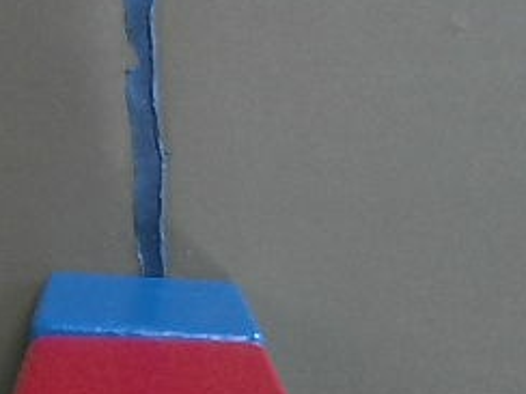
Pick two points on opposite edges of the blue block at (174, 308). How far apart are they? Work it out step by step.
True span ≈ 4.8 cm
Opposite edges: (40, 305), (249, 311)
Span in the image = √((249 - 40)² + (311 - 305)²) = 209 px
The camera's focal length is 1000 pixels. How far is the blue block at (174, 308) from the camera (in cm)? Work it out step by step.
Depth = focal length × true span / span in the image = 1000 × 4.8 / 209 = 23.0 cm
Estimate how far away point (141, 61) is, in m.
0.26
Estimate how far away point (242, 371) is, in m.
0.19
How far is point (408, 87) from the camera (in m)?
0.26
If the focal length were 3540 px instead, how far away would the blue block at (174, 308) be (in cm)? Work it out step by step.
Depth = focal length × true span / span in the image = 3540 × 4.8 / 209 = 81.3 cm
